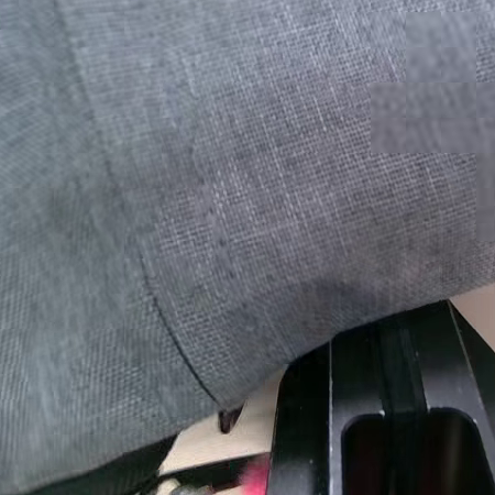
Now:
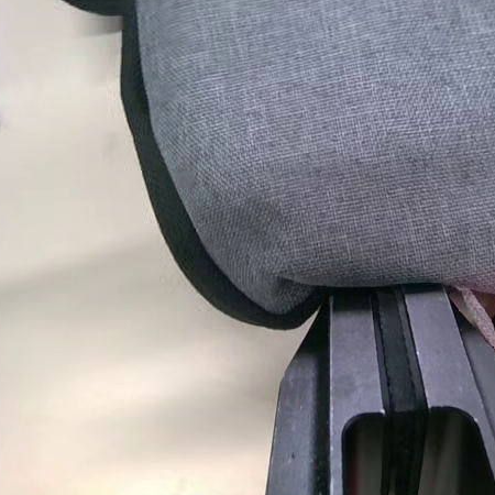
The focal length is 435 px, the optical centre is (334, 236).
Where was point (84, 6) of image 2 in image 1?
out of view
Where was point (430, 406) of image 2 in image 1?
on the gripper
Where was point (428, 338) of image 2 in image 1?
moved
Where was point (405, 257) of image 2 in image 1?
moved
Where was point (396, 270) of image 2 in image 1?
moved
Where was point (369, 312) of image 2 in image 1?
moved
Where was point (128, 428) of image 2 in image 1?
out of view
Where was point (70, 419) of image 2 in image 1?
out of view
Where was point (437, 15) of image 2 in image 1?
out of view
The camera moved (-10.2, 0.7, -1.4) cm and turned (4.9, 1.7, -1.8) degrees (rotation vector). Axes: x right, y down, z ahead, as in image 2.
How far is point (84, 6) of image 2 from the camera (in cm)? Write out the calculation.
Same point in image 1: out of view, so can't triangulate
Estimated depth ≈ 14.3 cm
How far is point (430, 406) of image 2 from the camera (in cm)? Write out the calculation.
Same point in image 1: it moves with the camera, so can't triangulate
Estimated depth ≈ 5.8 cm
